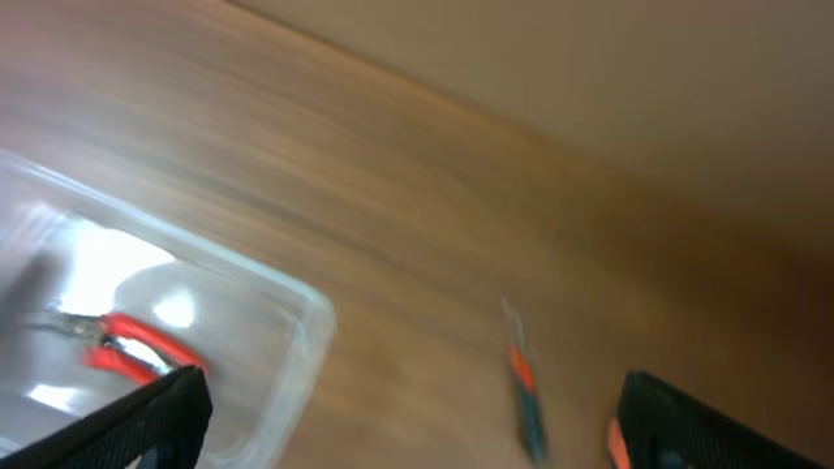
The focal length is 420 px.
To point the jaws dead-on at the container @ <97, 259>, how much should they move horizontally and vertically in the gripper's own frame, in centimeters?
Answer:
To line the gripper up with the container @ <97, 259> in its own frame, it should move 30.8 cm to the left and 12.1 cm down.
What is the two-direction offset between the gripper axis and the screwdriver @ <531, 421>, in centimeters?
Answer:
Go 11.9 cm to the right and 28.2 cm down.
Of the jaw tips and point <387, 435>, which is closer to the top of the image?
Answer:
The jaw tips are closer to the top edge than point <387, 435>.
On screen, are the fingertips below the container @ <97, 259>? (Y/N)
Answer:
Y.
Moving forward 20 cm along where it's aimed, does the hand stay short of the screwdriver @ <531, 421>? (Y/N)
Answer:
Y
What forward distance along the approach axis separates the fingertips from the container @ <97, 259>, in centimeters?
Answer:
Estimated 28.4 cm.
